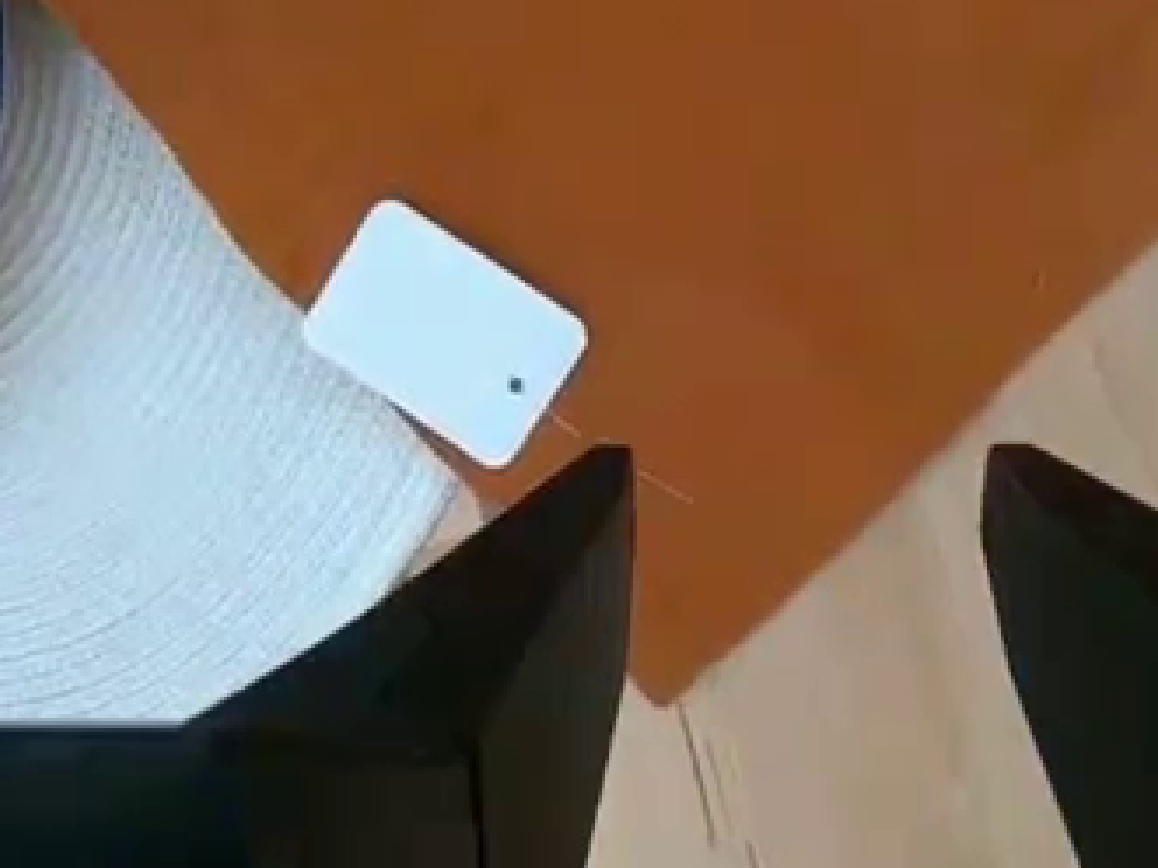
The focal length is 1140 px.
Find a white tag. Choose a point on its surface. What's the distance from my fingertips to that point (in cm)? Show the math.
Where the fingertips would meet: pixel (810, 482), depth ≈ 10.9 cm
White tag: pixel (453, 330), depth ≈ 22.7 cm
Forward = object depth - fingertip depth = 22.7 - 10.9 = 11.8 cm
Right of the fingertips ≈ -6.0 cm
Down from the fingertips ≈ -1.0 cm
Distance = √(forward² + right² + down²) = √(11.8² + (-6.0)² + (-1.0)²) = 13.3 cm
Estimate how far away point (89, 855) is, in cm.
3.5
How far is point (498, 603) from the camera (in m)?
0.07
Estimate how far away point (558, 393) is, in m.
0.22
